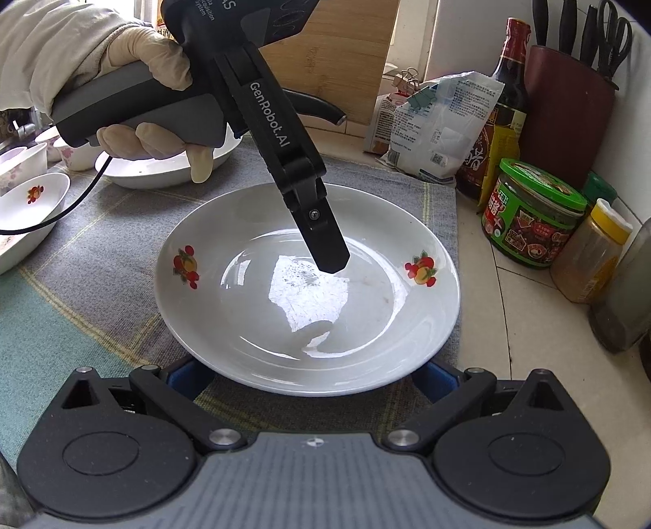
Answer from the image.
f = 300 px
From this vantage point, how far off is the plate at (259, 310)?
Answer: 16 cm.
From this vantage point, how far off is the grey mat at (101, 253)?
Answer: 20 cm.
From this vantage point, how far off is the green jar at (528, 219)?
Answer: 22 cm.
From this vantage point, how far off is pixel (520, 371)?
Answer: 16 cm.
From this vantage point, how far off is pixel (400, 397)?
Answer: 14 cm.
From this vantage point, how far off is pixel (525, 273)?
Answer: 24 cm.
